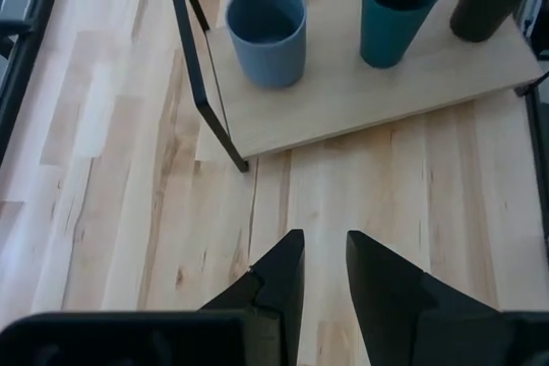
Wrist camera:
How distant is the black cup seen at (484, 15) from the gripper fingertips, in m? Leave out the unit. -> 0.42
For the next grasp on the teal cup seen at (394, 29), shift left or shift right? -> right
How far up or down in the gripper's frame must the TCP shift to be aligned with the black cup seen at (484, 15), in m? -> 0.11 up
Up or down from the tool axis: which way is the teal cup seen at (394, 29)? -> up
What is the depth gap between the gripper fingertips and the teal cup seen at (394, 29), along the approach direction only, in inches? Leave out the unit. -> 11
